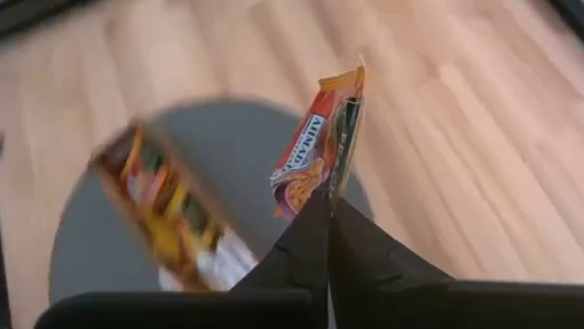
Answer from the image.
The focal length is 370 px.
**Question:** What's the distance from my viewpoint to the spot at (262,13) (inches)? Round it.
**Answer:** It's roughly 19in from the lens.

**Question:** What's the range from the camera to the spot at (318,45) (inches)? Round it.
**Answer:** 18in from the camera.

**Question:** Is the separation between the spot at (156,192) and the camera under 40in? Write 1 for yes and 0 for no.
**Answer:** 1

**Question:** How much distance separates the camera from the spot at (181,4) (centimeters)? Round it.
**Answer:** Depth: 51cm.

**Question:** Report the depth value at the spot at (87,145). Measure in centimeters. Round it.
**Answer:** About 47cm.

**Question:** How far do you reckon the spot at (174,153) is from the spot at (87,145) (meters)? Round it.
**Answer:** My estimate is 0.12m.

